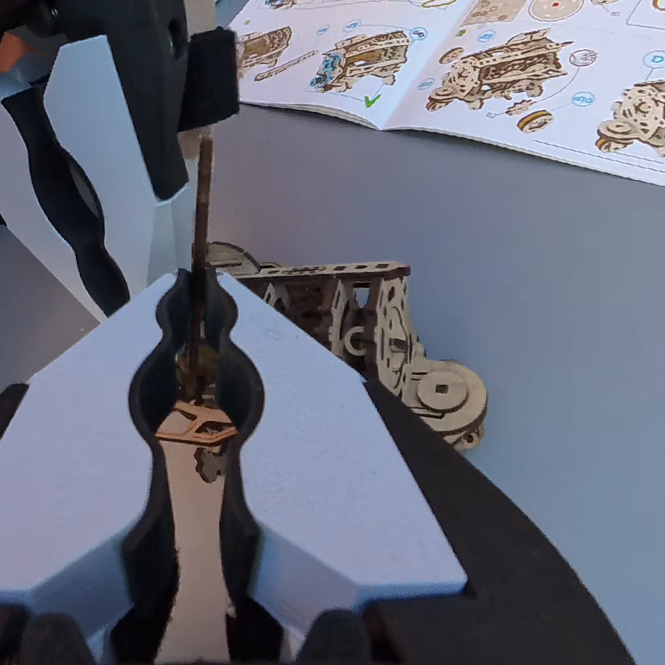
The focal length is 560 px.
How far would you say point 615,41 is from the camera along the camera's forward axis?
27.8 cm

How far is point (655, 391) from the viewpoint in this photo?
0.687ft

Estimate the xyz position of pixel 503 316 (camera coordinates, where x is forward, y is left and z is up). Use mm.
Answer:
(232, -58, 6)

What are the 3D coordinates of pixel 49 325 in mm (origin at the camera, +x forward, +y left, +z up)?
(284, 160, 3)

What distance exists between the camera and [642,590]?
0.607 feet

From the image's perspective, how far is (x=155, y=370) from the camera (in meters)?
0.10

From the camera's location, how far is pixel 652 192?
24.4 centimetres

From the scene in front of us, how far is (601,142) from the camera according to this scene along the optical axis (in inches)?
10.13

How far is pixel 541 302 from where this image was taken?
0.761 ft

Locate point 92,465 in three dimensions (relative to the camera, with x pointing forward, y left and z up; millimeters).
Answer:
(74, 35, -19)

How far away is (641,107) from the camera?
0.26 meters

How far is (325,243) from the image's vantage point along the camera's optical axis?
0.27 metres
